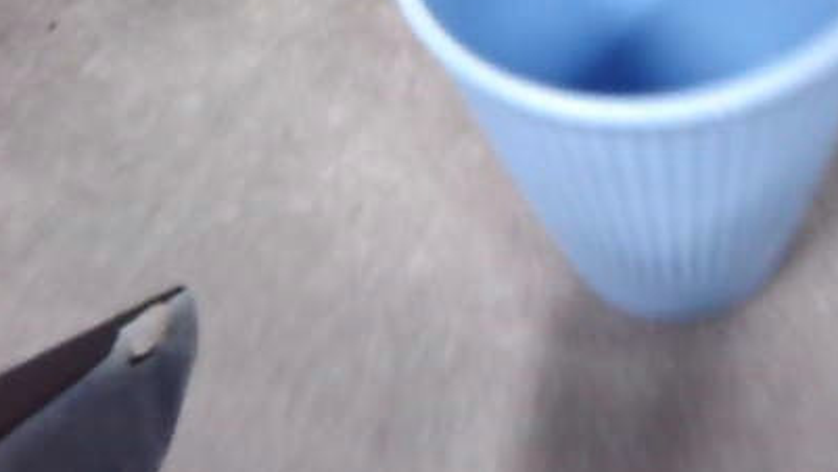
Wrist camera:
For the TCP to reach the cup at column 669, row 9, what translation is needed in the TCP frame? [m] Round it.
Should be 0.03m to the right, 0.02m up and 0.09m forward.
